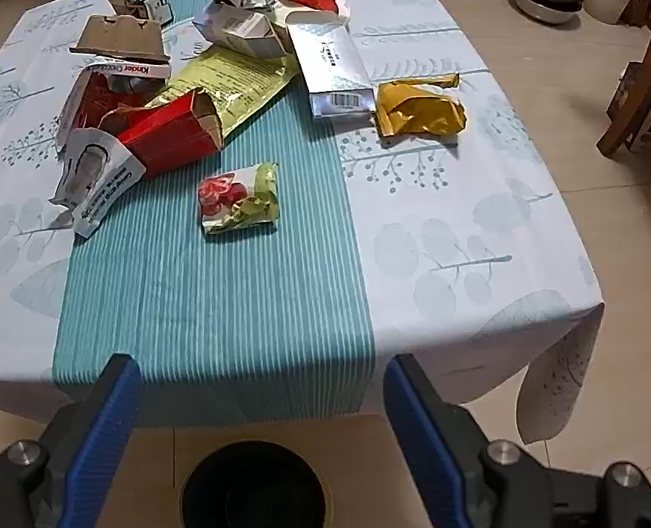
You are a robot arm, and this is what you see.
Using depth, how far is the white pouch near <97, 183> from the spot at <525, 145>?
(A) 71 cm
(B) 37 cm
B
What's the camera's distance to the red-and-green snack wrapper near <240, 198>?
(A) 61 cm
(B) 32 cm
B
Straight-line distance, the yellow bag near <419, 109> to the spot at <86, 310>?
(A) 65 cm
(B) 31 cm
B
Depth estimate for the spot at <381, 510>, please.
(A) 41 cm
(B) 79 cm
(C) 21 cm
B
